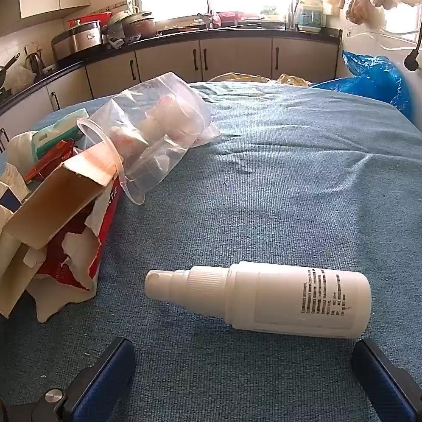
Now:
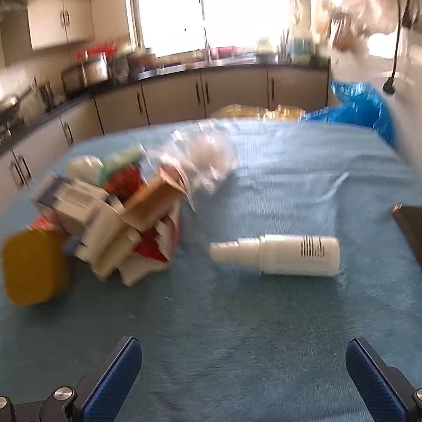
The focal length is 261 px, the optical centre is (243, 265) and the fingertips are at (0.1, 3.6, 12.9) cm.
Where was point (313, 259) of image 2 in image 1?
[324, 316]
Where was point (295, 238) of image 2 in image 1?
[292, 271]
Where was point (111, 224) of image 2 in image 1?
[2, 239]
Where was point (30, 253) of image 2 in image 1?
out of view
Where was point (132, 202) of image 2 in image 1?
[25, 206]
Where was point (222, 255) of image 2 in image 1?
[163, 291]
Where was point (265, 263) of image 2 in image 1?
[236, 314]
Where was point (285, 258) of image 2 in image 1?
[271, 308]
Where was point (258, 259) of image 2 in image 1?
[222, 306]
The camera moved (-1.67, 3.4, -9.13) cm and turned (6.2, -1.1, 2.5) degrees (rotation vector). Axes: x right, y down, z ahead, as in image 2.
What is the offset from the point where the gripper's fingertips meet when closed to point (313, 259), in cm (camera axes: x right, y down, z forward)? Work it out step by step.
Same point in image 1: (324, 316)
Lens distortion: small
Corrected for the turn = (324, 316) rotated by (-6.2, 1.1, -2.5) degrees = (335, 343)
Disparity in y = 343 − 259 = 84 px
Pixels from centre = 343 − 265 = 78 px
Depth = (focal length × move down − pixels from centre × move ahead) ÷ disparity = (261 × 3.4 − 78 × (-9.13)) ÷ 84 = (887.4 − (-712.14)) ÷ 84 = 1599.54 ÷ 84 = 19.0 cm
Right of the camera ≈ 5.3 cm
Down from the camera ≈ -0.4 cm
From the fingertips = (right, down, depth) − fingertips = (5.3, -0.4, 19.0) − (0.1, 3.6, 12.9) = (5.2, -4.0, 6.1) cm
Between the fingers? no
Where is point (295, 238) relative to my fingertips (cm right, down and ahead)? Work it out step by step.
Same point in image 1: (292, 271)
Lens distortion: small
Corrected for the turn = (292, 271) rotated by (-6.2, 1.1, -2.5) degrees = (298, 297)
Disparity in y = 297 − 238 = 59 px
Pixels from centre = 297 − 265 = 32 px
Depth = (focal length × move down − pixels from centre × move ahead) ÷ disparity = (261 × 3.4 − 32 × (-9.13)) ÷ 59 = (887.4 − (-292.16)) ÷ 59 = 1179.56 ÷ 59 = 20.0 cm
Right of the camera = (x − centre x) × depth ÷ focal length = (295 − 243) × 20.0 ÷ 261 = 4.0 cm
Down from the camera = (y − centre y) × depth ÷ focal length = (238 − 265) × 20.0 ÷ 261 = -2.1 cm
From the fingertips = (right, down, depth) − fingertips = (4.0, -2.1, 20.0) − (0.1, 3.6, 12.9) = (3.9, -5.7, 7.1) cm
Between the fingers? no
